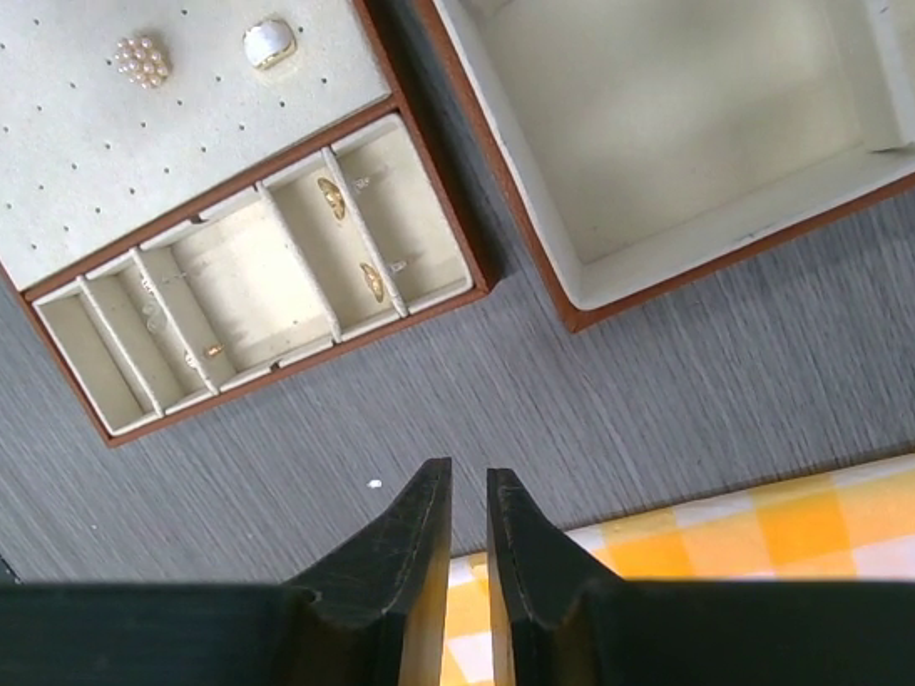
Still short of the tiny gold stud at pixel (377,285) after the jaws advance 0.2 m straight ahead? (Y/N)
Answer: N.
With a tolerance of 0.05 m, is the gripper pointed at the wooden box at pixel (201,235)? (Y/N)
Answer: N.
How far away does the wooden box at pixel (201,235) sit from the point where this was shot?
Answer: 0.225 m.
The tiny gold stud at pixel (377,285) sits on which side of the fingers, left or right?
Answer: Left.
